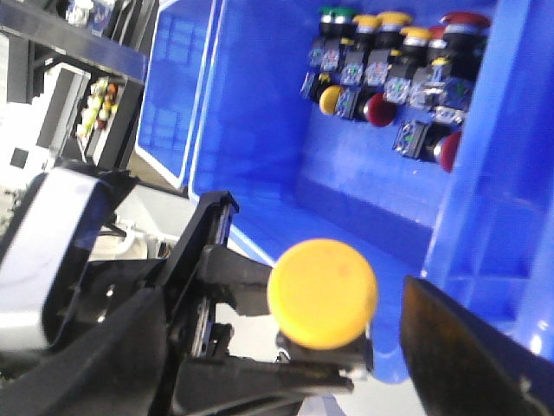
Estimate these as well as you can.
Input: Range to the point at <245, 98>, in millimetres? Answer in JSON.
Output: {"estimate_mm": 559}
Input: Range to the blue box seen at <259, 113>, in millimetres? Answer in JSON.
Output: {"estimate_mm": 571}
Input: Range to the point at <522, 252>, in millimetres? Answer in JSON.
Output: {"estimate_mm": 229}
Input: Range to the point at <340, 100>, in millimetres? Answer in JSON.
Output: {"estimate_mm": 502}
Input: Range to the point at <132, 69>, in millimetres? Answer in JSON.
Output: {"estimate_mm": 945}
